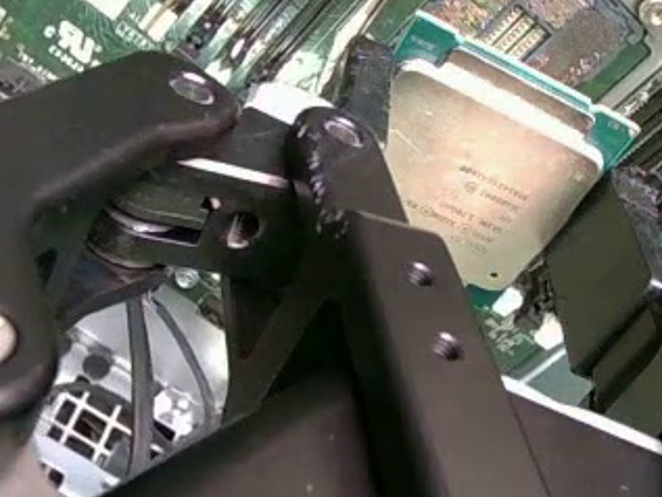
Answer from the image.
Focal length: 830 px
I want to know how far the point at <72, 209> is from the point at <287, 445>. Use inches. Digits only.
1.3
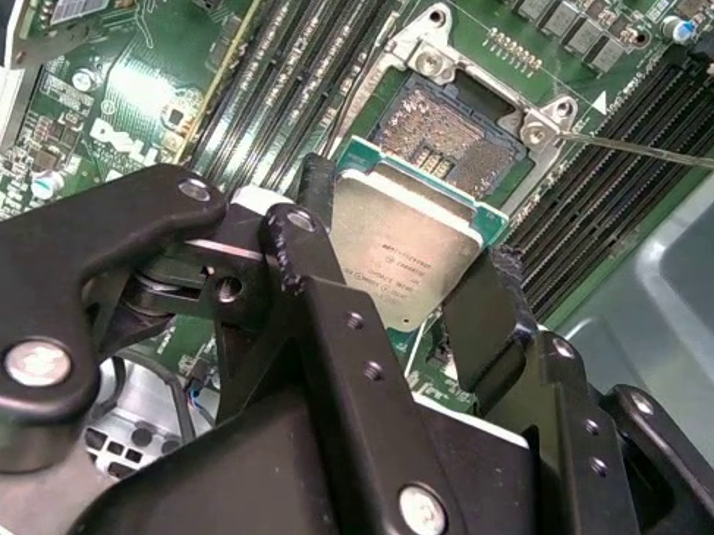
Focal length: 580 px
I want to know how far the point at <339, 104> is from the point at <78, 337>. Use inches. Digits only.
6.1
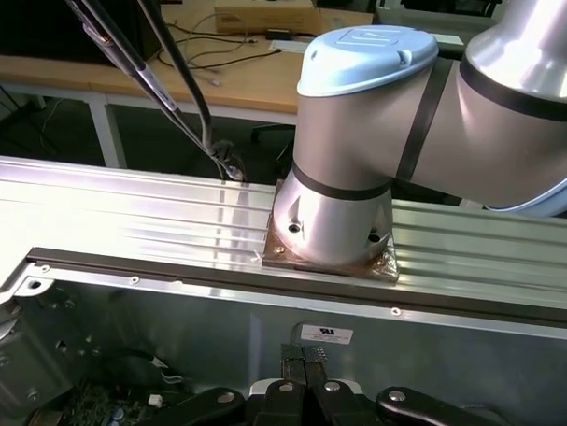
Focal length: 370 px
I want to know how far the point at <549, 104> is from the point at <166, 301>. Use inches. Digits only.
11.2
